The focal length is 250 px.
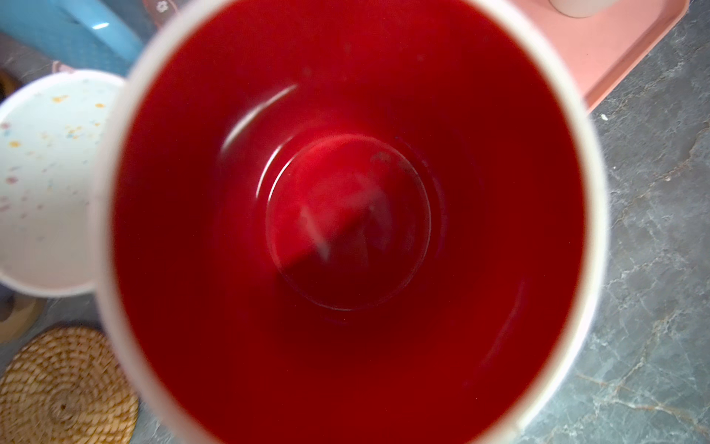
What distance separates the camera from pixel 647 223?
193 millimetres

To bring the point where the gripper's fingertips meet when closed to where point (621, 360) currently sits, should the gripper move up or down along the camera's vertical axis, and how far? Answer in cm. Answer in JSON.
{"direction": "down", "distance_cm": 4.4}

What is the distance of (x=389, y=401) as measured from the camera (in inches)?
2.29

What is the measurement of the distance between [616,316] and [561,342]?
22.1cm

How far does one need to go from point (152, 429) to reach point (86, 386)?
57mm

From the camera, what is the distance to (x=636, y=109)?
204 mm

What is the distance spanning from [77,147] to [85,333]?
140mm

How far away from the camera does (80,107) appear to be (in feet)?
0.393

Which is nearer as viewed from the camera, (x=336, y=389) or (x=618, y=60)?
(x=336, y=389)

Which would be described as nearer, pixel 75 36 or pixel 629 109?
pixel 75 36

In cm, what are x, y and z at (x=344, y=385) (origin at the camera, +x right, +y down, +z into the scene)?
(-0.2, 4.1, 6.6)

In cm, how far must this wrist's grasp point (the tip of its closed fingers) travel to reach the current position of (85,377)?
22.4

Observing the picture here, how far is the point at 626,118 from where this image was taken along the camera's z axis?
20.4 centimetres

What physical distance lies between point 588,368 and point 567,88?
23.0 centimetres

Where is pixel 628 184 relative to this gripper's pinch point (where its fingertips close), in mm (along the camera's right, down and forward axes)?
(219, -77, 103)

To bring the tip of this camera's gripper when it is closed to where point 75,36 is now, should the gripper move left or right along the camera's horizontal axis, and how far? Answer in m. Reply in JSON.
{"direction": "left", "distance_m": 0.164}

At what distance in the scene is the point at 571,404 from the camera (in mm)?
178

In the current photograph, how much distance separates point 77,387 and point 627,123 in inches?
18.34

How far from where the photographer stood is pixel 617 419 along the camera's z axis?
17.6cm

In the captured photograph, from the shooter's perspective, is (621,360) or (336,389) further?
(621,360)

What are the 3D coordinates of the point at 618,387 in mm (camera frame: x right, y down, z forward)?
(191, 112, 179)

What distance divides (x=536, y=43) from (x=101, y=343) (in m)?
0.287

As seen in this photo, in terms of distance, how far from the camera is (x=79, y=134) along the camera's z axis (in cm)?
13.0

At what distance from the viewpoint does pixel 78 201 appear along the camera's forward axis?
0.141 meters

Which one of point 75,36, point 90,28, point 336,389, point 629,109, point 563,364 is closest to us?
point 563,364

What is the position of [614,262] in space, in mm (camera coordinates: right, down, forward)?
(199, 30, 190)

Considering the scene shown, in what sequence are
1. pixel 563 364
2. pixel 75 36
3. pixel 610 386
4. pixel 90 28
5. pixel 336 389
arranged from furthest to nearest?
pixel 610 386 → pixel 75 36 → pixel 90 28 → pixel 336 389 → pixel 563 364
